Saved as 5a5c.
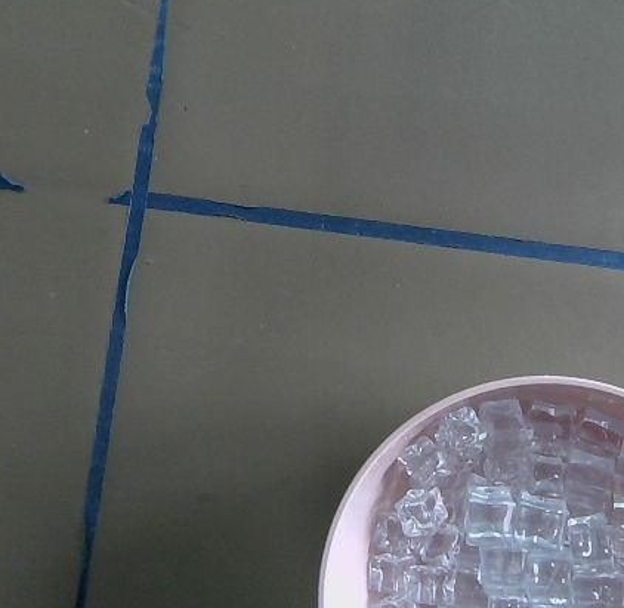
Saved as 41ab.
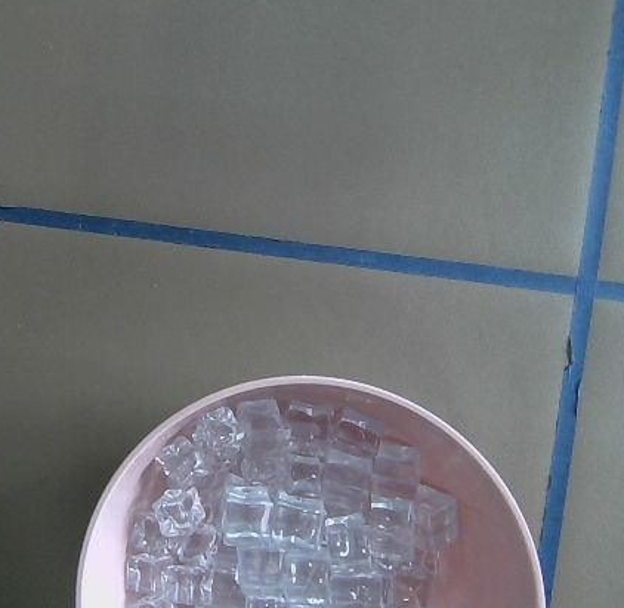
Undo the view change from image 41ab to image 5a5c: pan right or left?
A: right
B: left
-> A: right
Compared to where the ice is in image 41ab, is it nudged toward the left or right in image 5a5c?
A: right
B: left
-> A: right
